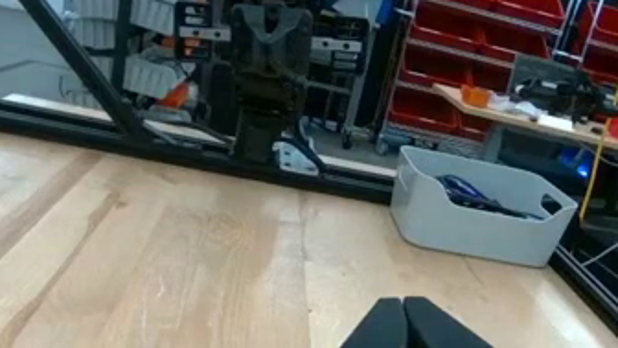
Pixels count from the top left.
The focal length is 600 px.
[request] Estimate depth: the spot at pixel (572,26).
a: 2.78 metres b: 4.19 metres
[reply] b
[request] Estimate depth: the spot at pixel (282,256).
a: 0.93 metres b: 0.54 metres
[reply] b
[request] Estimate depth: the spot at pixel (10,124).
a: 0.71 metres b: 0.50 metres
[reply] a
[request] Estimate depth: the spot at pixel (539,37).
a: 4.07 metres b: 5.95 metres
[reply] a
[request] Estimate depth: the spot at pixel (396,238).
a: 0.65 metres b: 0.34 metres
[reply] a
